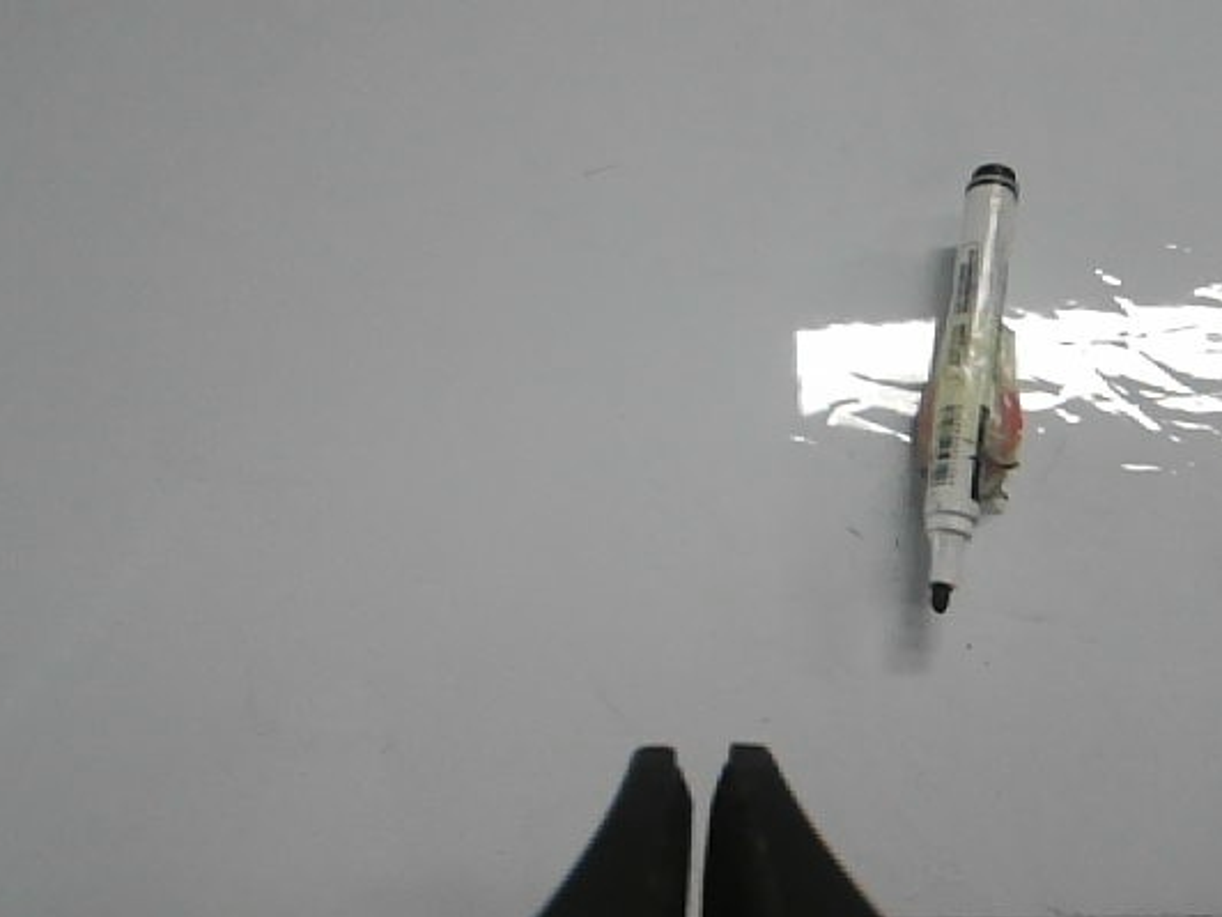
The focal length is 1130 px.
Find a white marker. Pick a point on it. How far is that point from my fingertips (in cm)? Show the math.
Where the fingertips would meet: at (695, 827), depth: about 11.6 cm
White marker: at (970, 338), depth: about 32.0 cm
Forward = object depth - fingertip depth = 32.0 - 11.6 = 20.4 cm
Right of the fingertips: about 7.7 cm
Down from the fingertips: about -8.0 cm
Straight-line distance = sqrt(forward^2 + right^2 + down^2) = sqrt(20.4^2 + 7.7^2 + (-8.0)^2) = 23.2 cm
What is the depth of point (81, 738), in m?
0.314
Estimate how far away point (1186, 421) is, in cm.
33.4
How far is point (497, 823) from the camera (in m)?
0.301
